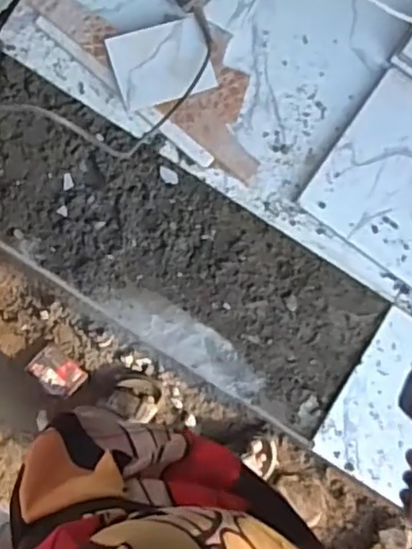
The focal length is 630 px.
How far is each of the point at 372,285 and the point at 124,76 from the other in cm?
57.7

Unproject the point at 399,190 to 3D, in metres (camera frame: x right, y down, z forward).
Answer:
(0.340, -0.149, 1.182)

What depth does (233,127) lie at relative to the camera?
3.774 ft

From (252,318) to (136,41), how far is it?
1.740ft

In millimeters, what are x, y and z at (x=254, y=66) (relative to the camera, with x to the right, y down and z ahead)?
(82, -376, 1175)

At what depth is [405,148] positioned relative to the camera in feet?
3.91

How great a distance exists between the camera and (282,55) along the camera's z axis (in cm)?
118.5

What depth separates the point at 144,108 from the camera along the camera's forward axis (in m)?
1.10

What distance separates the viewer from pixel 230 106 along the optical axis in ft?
3.79

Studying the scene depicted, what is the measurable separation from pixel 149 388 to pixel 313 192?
0.52 meters

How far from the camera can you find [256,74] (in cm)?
117.5

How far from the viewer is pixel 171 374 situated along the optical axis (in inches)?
52.94

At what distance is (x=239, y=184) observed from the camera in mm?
1149

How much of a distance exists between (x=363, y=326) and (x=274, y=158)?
0.34 metres

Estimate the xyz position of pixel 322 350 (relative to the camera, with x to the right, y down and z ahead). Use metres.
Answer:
(0.206, 0.139, 1.172)

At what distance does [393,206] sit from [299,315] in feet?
0.84

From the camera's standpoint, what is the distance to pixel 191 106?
3.692ft
